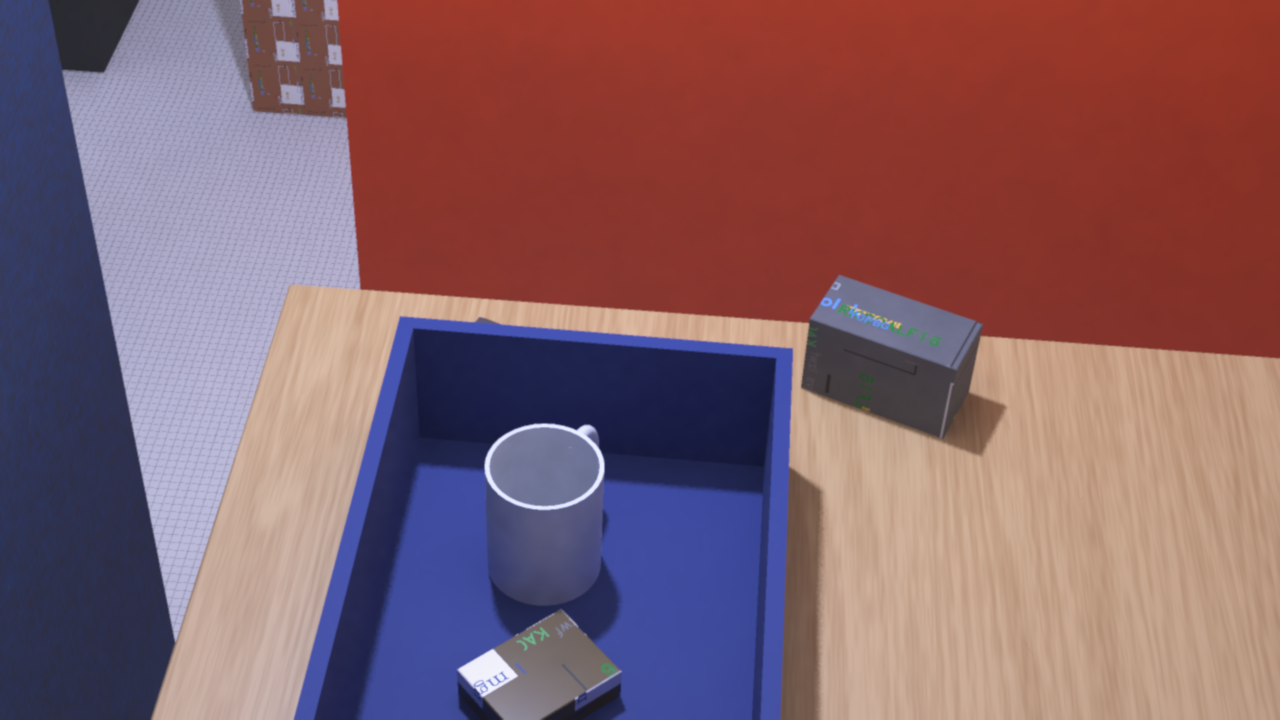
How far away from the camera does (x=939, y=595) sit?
1444mm

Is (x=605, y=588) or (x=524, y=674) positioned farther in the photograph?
(x=605, y=588)

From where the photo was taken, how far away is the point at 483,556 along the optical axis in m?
1.45

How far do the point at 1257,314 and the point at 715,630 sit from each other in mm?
889

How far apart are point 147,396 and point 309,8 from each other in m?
0.67

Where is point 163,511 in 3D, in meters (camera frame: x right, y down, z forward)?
(-0.579, 0.184, 2.350)

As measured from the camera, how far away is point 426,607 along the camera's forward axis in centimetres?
141.4

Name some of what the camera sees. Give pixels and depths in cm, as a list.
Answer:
- box (890, 355): 153.7 cm

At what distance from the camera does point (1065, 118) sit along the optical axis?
1.88 metres

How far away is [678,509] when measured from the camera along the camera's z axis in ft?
4.90

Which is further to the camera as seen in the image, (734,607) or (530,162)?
(530,162)

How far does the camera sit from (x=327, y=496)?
149.6cm

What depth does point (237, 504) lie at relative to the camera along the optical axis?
1.49 m

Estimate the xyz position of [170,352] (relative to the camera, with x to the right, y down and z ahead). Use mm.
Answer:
(-621, -10, 2558)

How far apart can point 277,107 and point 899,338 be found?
1646 millimetres

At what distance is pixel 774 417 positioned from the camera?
4.612ft

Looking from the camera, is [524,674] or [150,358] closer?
[524,674]

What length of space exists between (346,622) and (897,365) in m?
0.51
